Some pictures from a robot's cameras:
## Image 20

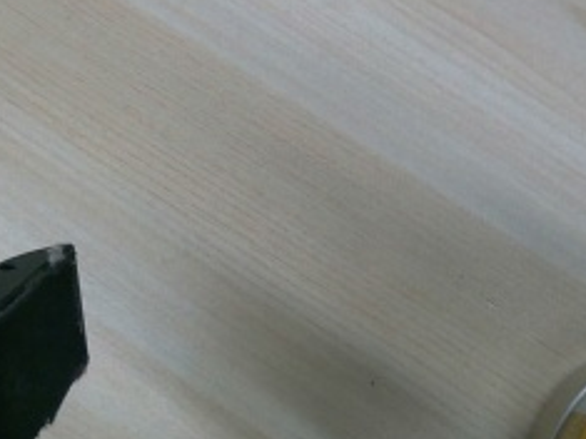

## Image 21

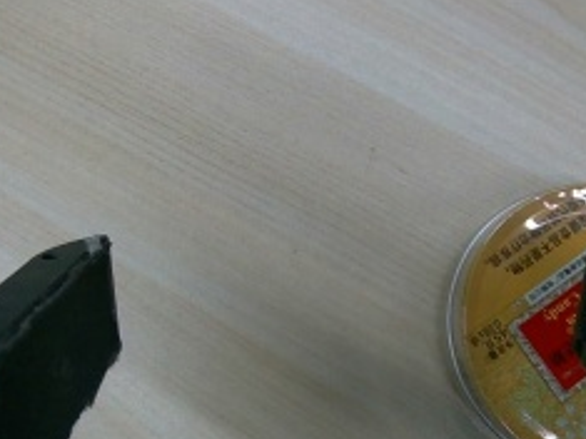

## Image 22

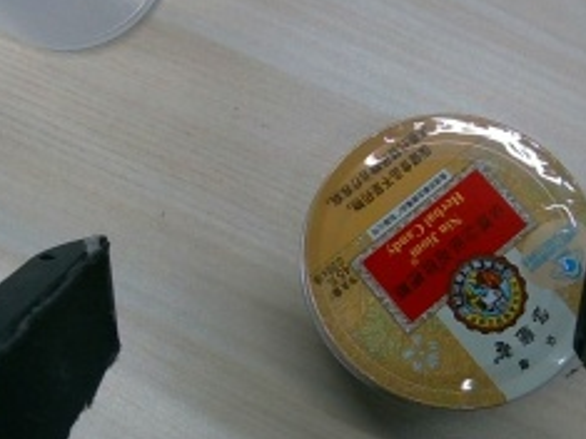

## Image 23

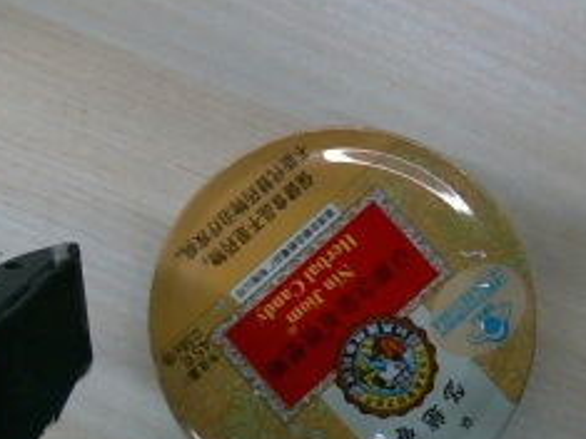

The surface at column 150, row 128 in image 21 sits 162mm from the camera.
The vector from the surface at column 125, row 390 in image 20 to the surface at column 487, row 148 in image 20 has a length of 120mm.
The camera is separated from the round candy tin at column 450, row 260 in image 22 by 126mm.
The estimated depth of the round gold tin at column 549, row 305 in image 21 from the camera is 126mm.
